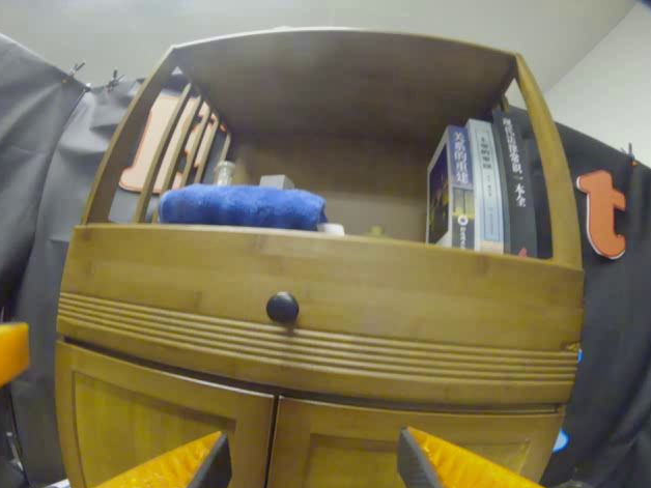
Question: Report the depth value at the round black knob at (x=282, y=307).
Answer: Somewhere near 0.247 m.

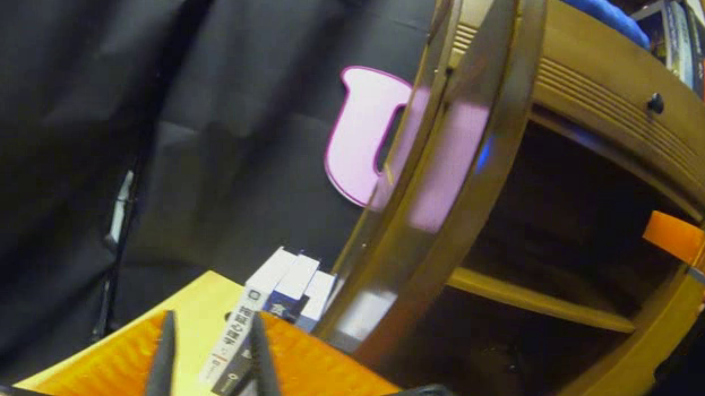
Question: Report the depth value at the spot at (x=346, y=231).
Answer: Somewhere near 0.743 m.

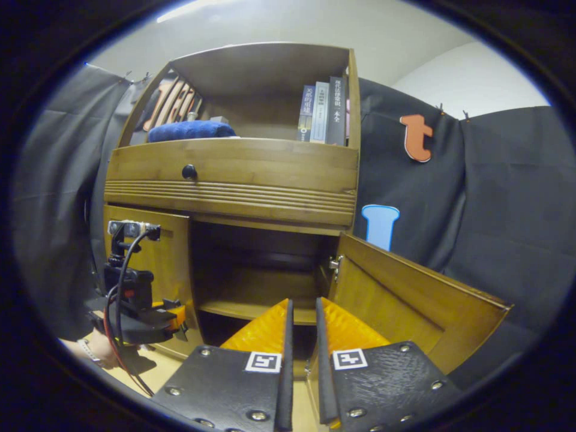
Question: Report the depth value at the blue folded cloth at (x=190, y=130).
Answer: Somewhere near 0.317 m.

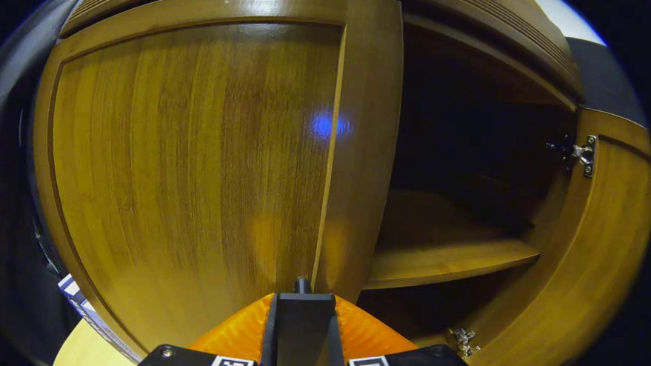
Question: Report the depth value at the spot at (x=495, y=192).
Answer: Somewhere near 0.285 m.

